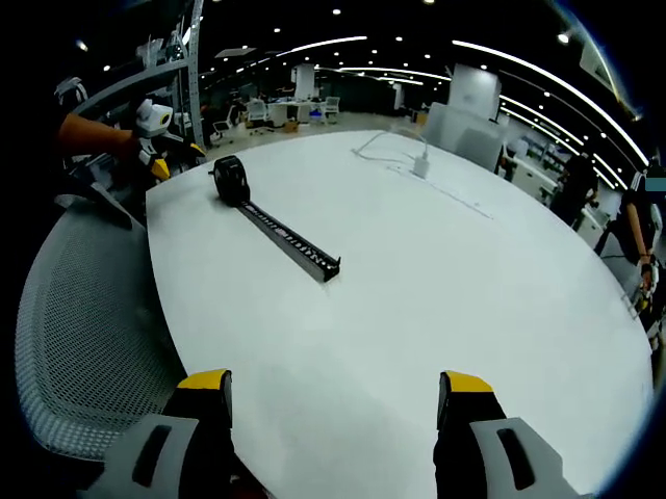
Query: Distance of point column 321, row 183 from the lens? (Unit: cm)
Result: 39.3 cm
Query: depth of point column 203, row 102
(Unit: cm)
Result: 292.9 cm
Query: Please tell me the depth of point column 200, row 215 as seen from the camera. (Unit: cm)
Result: 31.9 cm
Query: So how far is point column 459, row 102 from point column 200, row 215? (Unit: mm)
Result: 5162 mm
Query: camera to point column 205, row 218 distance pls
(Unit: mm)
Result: 313 mm
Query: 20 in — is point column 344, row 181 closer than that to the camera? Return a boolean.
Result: true
